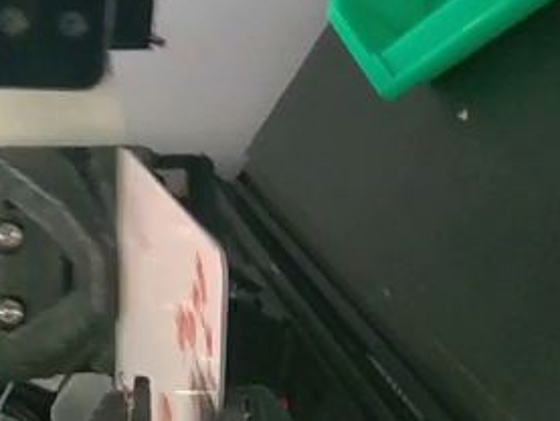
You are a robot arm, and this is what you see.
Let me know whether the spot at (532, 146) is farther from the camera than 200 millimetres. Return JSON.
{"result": true}

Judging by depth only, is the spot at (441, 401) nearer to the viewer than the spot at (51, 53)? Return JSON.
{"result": false}

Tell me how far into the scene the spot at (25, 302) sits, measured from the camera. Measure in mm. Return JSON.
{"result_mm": 213}

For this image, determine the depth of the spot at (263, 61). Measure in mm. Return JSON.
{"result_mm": 758}

